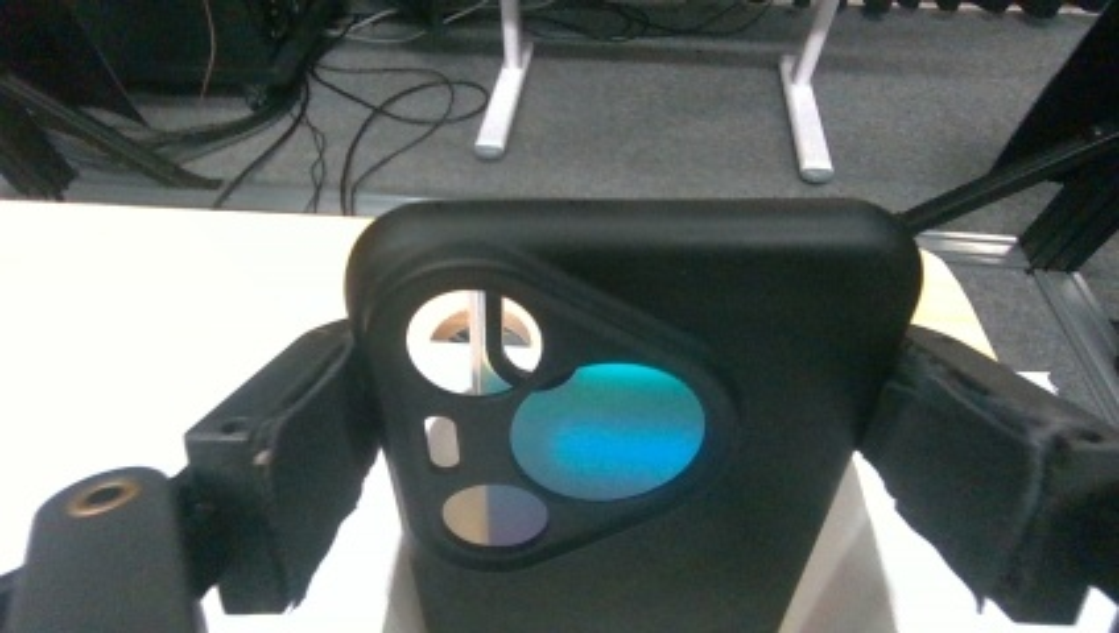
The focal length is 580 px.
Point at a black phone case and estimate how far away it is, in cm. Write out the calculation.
Location: (634, 436)
Opposite edges: (378, 416), (869, 416)
Size in pixels = 869 − 378 = 491 px
Actual size ≈ 7.3 cm
Distance from the camera = focal length × actual size / size in pixels = 580 × 7.3 / 491 = 8.6 cm
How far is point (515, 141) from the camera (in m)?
1.369
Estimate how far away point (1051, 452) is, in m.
0.061
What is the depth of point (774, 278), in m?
0.074
